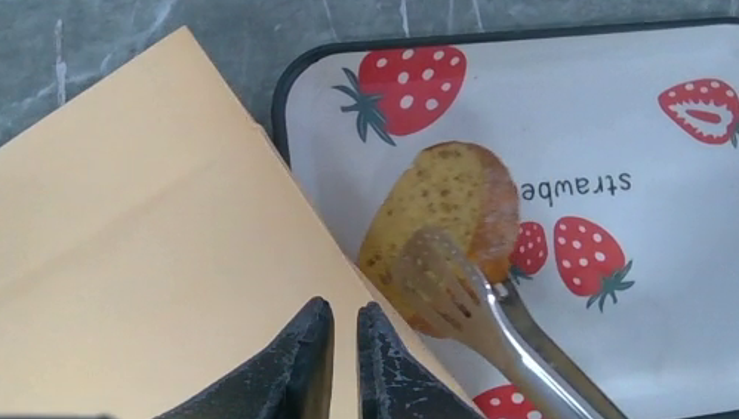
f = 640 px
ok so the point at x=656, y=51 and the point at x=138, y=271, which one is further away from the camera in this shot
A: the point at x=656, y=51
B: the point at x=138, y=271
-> A: the point at x=656, y=51
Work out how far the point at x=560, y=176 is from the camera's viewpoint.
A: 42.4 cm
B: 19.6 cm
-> A: 42.4 cm
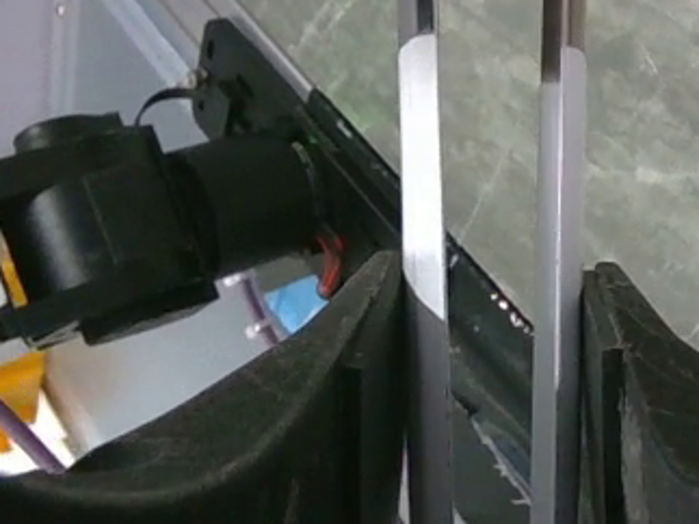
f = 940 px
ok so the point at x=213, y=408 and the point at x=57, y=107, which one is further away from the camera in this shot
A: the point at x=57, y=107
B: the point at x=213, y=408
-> A: the point at x=57, y=107
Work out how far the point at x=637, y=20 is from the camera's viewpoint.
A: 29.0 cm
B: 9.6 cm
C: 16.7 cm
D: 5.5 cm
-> A: 29.0 cm
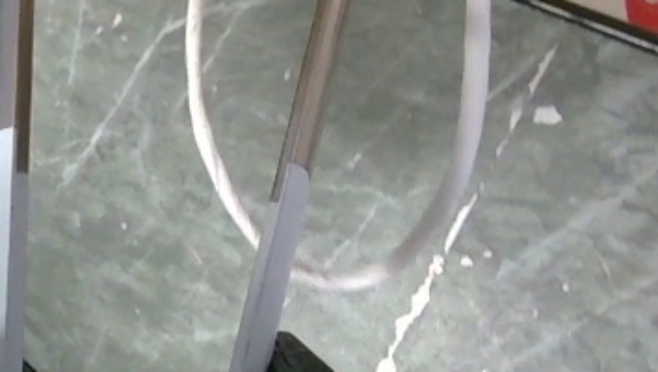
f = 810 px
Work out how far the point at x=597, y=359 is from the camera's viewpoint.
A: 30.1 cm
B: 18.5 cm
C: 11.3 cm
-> A: 30.1 cm
